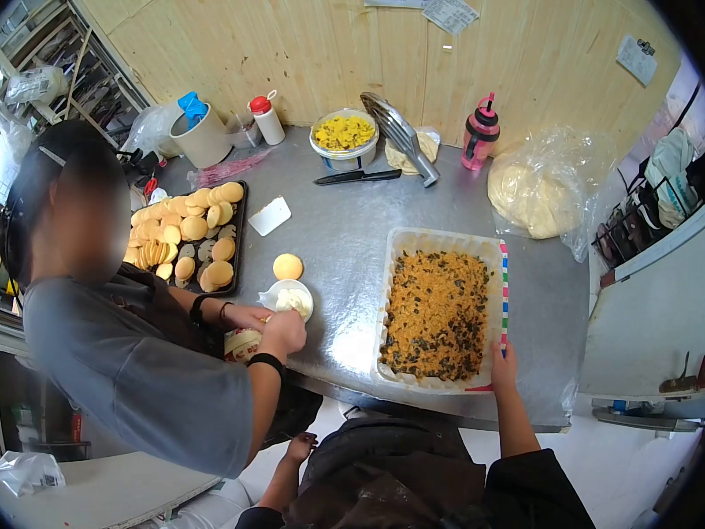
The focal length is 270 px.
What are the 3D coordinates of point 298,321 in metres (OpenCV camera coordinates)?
(-0.103, 0.110, 0.512)

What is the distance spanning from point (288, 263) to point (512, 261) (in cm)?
62.1

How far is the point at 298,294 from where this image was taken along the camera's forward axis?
26.21 inches

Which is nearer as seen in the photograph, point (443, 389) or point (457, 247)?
point (443, 389)

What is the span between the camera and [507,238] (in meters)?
0.69

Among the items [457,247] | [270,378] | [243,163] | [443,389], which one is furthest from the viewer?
[243,163]

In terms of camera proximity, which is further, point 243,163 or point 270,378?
point 243,163

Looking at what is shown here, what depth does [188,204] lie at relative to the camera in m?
0.80

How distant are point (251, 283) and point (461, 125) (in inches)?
30.94

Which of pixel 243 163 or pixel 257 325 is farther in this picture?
pixel 243 163

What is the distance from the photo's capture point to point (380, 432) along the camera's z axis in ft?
1.34

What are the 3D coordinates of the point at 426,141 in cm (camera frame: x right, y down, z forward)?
(23.2, -37.7, 75.5)

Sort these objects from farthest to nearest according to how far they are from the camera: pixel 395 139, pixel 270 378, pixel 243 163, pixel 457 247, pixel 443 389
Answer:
pixel 243 163 > pixel 395 139 > pixel 457 247 > pixel 443 389 > pixel 270 378

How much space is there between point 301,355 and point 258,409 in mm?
359

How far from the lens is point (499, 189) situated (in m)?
0.67

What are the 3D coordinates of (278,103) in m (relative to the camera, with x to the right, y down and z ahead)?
(-0.249, -0.565, 0.806)

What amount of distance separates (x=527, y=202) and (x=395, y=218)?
1.294 feet

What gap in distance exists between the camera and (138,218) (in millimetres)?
817

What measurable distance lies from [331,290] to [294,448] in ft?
1.38

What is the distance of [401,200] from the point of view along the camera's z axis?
0.75 metres

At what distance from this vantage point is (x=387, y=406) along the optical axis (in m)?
0.60

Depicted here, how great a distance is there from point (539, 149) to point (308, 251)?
70.2 cm

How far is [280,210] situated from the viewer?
0.79 meters
